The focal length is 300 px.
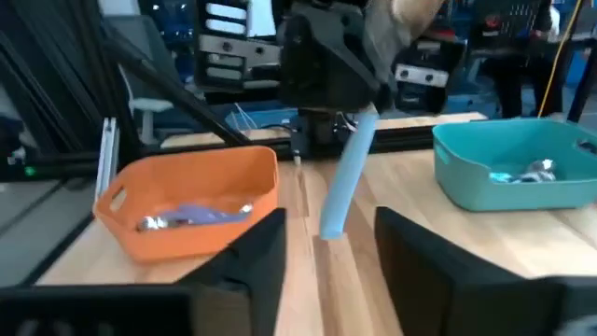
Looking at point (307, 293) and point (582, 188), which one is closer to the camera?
point (307, 293)

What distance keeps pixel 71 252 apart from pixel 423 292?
457 mm

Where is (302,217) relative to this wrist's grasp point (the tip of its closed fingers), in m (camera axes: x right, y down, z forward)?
(-0.012, 0.048, 0.312)

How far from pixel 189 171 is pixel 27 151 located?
1.338ft

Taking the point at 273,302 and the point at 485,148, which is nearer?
the point at 273,302

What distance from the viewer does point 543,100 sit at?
2.45 meters

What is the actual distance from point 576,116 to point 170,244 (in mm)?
3495

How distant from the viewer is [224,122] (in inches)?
21.93

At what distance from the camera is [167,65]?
2151 mm

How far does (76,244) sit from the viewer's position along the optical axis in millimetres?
397

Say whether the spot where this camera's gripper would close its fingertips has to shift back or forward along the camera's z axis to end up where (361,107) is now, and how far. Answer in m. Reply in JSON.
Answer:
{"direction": "forward", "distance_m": 0.035}

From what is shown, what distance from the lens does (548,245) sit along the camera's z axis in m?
0.34

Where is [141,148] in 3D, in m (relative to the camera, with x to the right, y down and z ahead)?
(-0.304, -0.038, 0.563)

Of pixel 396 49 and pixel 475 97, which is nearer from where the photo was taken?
pixel 396 49

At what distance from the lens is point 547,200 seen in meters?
0.39

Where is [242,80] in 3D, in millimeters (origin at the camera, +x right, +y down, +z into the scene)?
(-41, -59, 203)

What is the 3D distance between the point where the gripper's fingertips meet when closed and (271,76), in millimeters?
125

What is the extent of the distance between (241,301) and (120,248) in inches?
16.04

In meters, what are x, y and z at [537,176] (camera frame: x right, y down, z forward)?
(0.347, 0.011, 0.445)

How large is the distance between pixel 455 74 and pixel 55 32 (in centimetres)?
295.8

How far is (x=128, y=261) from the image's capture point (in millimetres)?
362

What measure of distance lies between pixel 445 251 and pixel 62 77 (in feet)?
9.90

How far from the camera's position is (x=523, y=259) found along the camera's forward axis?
1.075 ft

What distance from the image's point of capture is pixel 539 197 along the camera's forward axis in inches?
15.07

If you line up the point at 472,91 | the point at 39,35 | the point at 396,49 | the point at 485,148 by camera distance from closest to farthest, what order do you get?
1. the point at 396,49
2. the point at 485,148
3. the point at 39,35
4. the point at 472,91

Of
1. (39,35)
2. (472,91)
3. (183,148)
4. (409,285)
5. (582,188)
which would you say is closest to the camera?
(409,285)

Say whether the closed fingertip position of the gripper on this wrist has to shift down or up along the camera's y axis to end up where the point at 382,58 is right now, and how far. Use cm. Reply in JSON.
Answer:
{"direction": "up", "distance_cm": 8.2}
